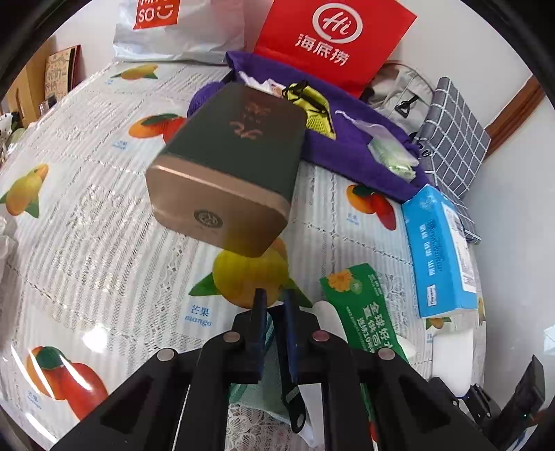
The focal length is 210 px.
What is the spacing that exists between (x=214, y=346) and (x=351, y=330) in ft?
0.327

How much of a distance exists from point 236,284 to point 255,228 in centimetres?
4.5

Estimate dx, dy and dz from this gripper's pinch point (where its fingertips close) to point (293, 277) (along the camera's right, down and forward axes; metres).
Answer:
(0.015, -0.008, 0.028)

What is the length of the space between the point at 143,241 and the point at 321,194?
16.6 centimetres

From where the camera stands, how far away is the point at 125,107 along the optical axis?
16.8 cm

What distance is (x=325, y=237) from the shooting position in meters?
0.186

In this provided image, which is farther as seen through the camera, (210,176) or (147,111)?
(147,111)

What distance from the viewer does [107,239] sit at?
0.383 feet

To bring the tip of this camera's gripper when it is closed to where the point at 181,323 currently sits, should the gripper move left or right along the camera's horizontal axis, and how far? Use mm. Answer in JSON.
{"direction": "left", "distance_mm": 57}

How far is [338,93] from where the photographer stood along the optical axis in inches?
11.99

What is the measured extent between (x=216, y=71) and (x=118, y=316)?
1.175 ft

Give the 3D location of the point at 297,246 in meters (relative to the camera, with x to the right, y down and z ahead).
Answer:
(0.019, 0.004, 0.171)

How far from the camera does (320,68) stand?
0.945 feet

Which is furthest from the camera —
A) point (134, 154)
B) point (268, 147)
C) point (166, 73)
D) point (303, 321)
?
point (166, 73)

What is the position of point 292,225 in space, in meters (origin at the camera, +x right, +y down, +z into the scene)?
(0.016, -0.013, 0.178)

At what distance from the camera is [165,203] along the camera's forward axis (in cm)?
11.0

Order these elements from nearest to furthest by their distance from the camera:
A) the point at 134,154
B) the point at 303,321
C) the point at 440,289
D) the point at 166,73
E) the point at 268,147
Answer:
the point at 303,321 → the point at 268,147 → the point at 134,154 → the point at 440,289 → the point at 166,73

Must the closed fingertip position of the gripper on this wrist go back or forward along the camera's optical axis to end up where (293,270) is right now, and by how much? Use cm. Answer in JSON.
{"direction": "forward", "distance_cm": 3.0}

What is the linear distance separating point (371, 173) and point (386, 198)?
5.5cm

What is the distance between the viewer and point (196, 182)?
0.093 m

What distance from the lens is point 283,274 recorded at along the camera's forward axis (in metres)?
0.156

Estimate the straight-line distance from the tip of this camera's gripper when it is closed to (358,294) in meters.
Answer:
0.064

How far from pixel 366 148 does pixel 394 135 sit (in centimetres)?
11.2

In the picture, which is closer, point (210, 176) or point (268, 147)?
point (210, 176)

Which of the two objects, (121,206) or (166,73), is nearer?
(121,206)

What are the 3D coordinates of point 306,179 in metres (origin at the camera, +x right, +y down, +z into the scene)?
(0.032, -0.063, 0.208)

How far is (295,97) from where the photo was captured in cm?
23.4
